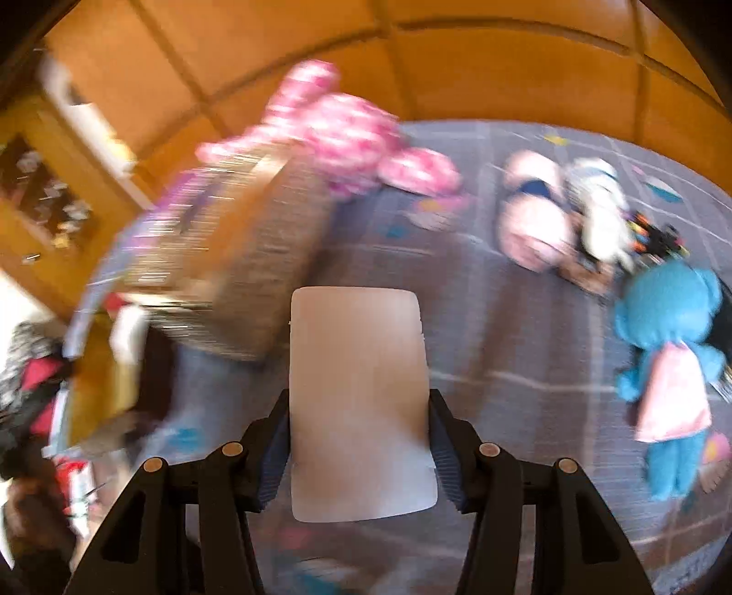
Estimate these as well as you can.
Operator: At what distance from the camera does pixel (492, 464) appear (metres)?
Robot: 0.066 m
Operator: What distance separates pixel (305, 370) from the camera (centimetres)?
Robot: 11.2 cm
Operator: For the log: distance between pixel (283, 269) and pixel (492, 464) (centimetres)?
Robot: 17.7 cm
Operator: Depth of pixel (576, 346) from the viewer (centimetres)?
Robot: 14.8 cm
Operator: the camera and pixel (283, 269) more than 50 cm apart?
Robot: no
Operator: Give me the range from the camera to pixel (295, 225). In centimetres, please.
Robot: 20.0 cm
